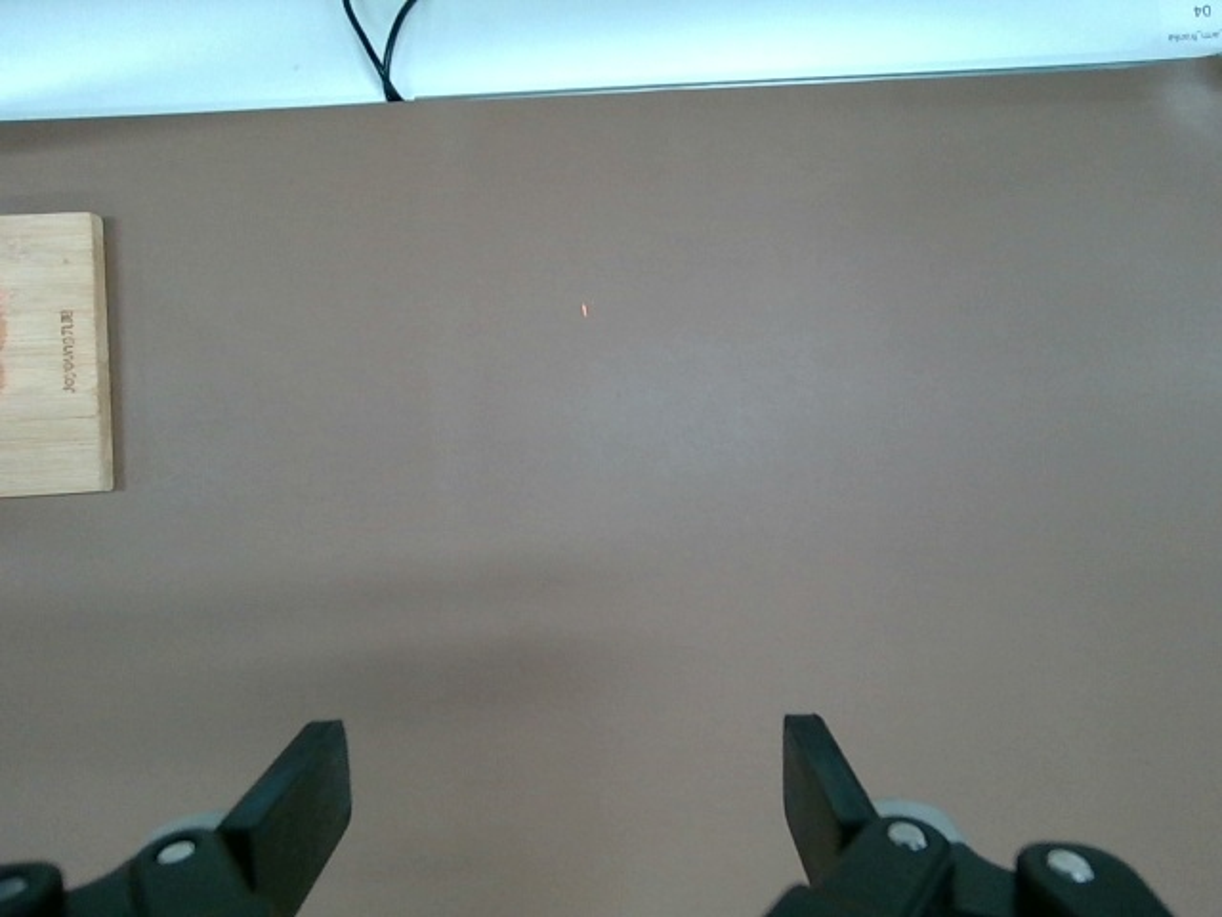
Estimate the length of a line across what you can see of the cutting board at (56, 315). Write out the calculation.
Actual span ≈ 23.7 cm
Endpoints: (56, 214), (56, 493)
Span in pixels = 493 − 214 = 279 px
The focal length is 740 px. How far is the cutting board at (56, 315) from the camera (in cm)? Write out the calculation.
Distance from the camera = focal length × actual span ÷ span in pixels = 740 × 23.7 ÷ 279 = 62.9 cm
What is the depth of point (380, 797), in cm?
63.2
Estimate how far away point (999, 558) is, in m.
0.65
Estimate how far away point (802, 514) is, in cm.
64.8
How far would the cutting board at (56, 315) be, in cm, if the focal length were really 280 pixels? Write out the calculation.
Distance from the camera = focal length × actual span ÷ span in pixels = 280 × 23.7 ÷ 279 = 23.8 cm
